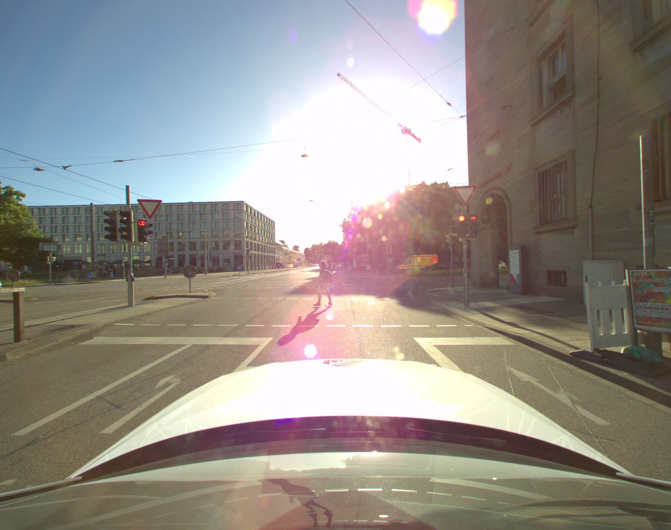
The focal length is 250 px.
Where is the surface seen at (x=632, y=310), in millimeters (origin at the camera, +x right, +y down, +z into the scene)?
(4401, 695, 3778)

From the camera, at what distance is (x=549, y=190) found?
366 inches

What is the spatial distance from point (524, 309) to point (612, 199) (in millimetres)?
3711

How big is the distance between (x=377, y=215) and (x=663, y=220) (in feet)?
136

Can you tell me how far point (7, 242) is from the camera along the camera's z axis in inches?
1419

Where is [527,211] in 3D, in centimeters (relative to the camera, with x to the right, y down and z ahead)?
(751, -205, 1004)

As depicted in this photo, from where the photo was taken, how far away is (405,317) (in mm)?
7199

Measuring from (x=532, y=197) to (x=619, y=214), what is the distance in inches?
130

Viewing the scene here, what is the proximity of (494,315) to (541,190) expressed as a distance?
5590 millimetres

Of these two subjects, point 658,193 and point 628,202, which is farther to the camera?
point 628,202

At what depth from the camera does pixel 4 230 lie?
35726mm

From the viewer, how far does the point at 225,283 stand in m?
21.9

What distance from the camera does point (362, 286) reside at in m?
17.5

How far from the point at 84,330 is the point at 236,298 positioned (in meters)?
5.80

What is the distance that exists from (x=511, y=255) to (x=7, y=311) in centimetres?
1972

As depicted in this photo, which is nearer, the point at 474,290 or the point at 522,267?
the point at 522,267

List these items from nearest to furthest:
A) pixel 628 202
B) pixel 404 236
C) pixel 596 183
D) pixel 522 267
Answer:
pixel 628 202, pixel 596 183, pixel 522 267, pixel 404 236

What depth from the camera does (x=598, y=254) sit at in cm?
733

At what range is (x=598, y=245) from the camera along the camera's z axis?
7.33m

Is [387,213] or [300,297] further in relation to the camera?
[387,213]

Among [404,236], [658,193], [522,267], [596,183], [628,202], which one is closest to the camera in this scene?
[658,193]

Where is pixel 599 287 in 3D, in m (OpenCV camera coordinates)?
(3.96, 0.36, 3.83)

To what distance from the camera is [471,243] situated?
1447cm
